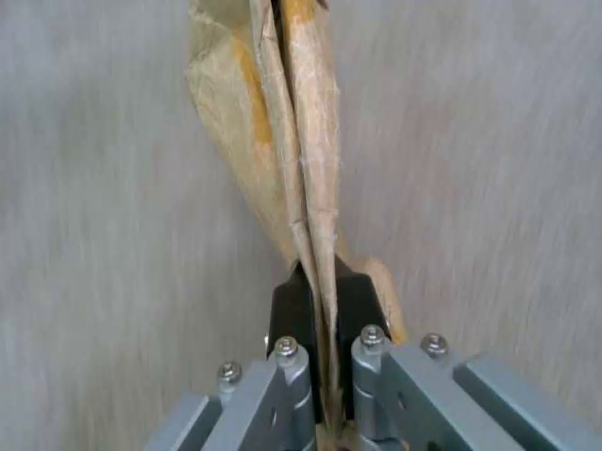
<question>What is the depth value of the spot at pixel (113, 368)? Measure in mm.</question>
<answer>163 millimetres.</answer>
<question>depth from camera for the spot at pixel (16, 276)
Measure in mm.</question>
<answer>177 millimetres.</answer>
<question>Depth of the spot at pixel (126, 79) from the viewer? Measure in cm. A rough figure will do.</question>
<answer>23 centimetres.</answer>
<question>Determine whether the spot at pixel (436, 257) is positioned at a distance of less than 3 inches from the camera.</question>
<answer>No.</answer>
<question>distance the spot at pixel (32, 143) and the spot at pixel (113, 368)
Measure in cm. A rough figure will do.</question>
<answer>14 centimetres.</answer>
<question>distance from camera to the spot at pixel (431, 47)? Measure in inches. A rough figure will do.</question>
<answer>10 inches.</answer>
